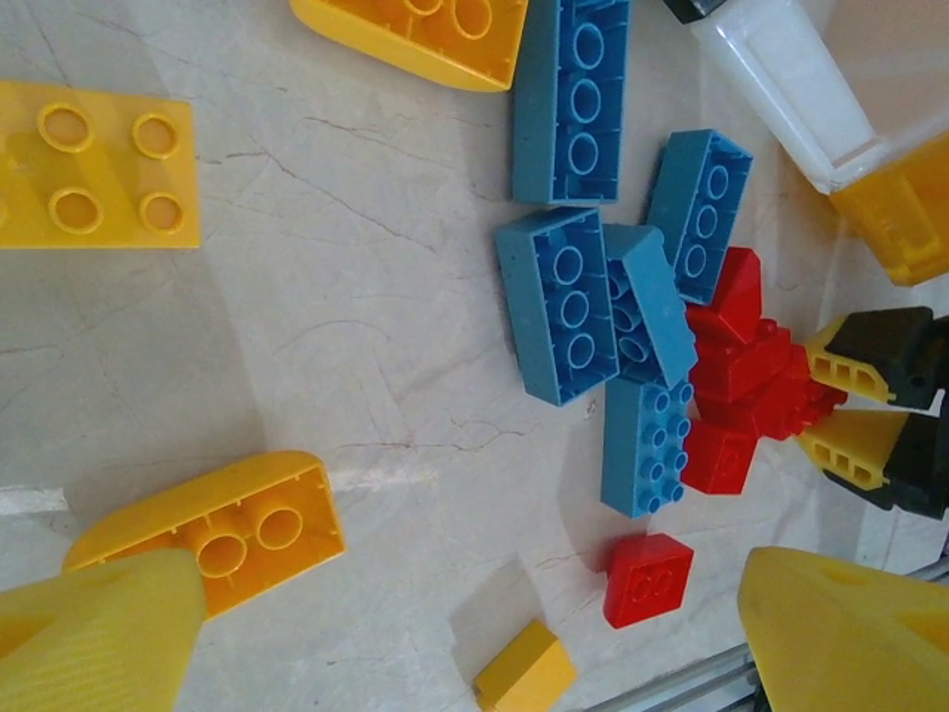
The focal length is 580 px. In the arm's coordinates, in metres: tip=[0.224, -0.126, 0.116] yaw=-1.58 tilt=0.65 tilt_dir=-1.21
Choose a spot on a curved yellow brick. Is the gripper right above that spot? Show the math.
Curved yellow brick: at (221, 525)
Spot straight below the gripper: (272, 413)
Offset right in the image: about -0.021 m
Offset up in the image: about -0.021 m
Image right, in the arm's axes = (cos(yaw), sin(yaw)) = (cos(-1.58), sin(-1.58)) = (-0.009, -1.000)
Image up, in the arm's axes = (-sin(yaw), cos(yaw)) = (1.000, -0.009)
Move = offset right * image right + offset up * image up = -0.021 * (-0.009, -1.000) + (-0.021) * (1.000, -0.009) = (-0.021, 0.021) m
New position = tip + move = (0.224, -0.126) + (-0.021, 0.021) = (0.203, -0.105) m
Length of the move = sqrt((-0.021)^2 + 0.021^2) = 0.030 m
Lined up (within 0.02 m)? 0.030 >= 0.02, so no
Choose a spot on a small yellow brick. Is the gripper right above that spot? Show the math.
Small yellow brick: at (525, 671)
Spot straight below the gripper: (272, 413)
Offset right in the image: about 0.091 m
Offset up in the image: about -0.130 m
Image right, in the arm's axes = (cos(yaw), sin(yaw)) = (cos(-1.58), sin(-1.58)) = (-0.009, -1.000)
Image up, in the arm's axes = (-sin(yaw), cos(yaw)) = (1.000, -0.009)
Move = offset right * image right + offset up * image up = 0.091 * (-0.009, -1.000) + (-0.130) * (1.000, -0.009) = (-0.131, -0.090) m
New position = tip + move = (0.224, -0.126) + (-0.131, -0.090) = (0.093, -0.216) m
Length of the move = sqrt((-0.131)^2 + (-0.090)^2) = 0.159 m
Lined up (within 0.02 m)? 0.159 >= 0.02, so no
